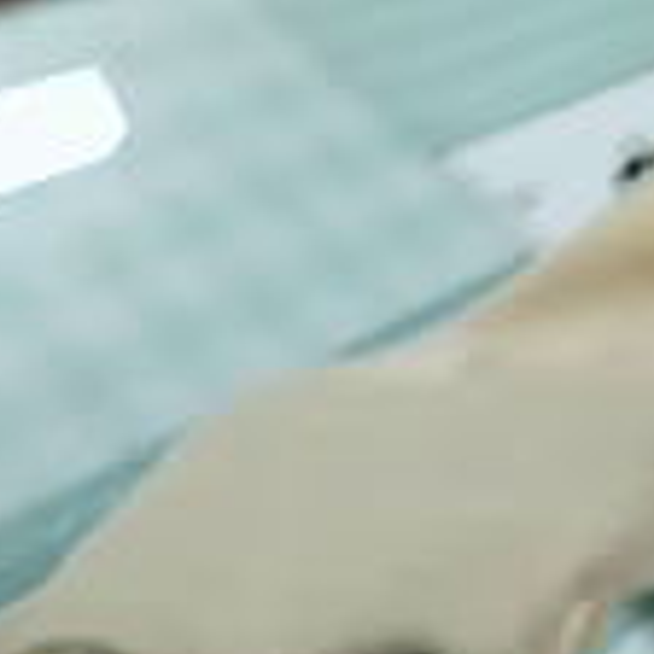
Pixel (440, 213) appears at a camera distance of 106 centimetres.
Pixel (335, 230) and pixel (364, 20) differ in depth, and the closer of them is pixel (335, 230).
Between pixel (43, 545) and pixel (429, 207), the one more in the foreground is pixel (43, 545).
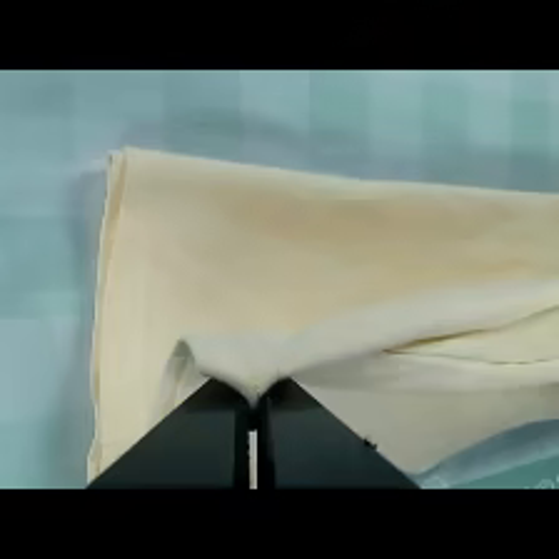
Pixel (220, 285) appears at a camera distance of 28 centimetres.
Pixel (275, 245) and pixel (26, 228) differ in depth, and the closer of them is pixel (26, 228).
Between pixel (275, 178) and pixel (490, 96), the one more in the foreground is pixel (275, 178).
